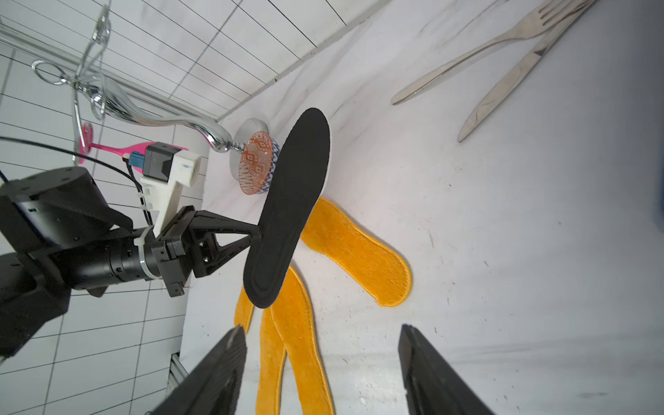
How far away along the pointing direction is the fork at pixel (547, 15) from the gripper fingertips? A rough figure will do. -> I'd say 21 centimetres.
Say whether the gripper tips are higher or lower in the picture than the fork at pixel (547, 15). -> The gripper tips are lower in the picture.
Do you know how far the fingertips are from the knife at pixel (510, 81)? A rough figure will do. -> I'd put it at 28 centimetres.
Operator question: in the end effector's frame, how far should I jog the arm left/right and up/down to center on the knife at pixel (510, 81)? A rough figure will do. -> It's 18 centimetres right and 9 centimetres up.
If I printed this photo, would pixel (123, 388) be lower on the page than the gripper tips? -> Yes.
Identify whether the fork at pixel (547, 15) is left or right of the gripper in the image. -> Going by the photo, right.
